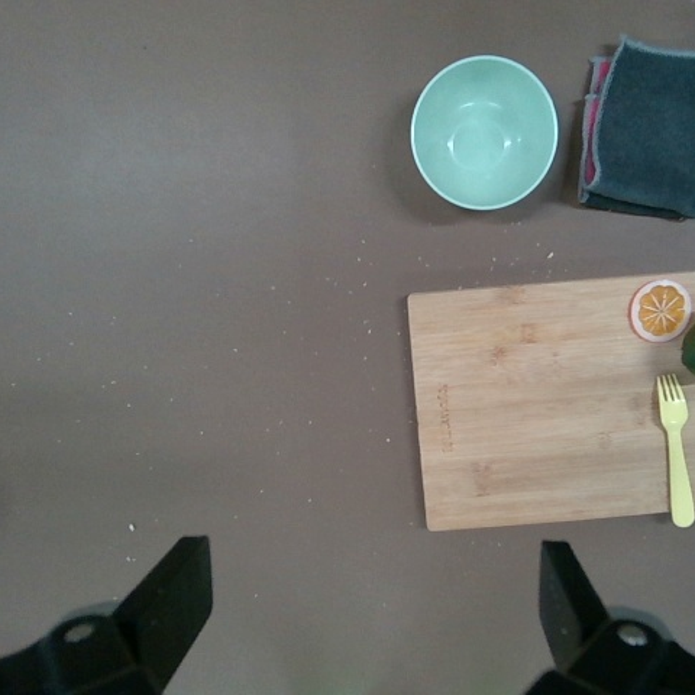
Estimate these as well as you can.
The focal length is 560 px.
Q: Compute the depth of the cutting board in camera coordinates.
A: 0.542 meters
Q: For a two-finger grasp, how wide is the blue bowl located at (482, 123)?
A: 0.120 meters
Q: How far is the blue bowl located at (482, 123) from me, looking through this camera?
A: 0.488 meters
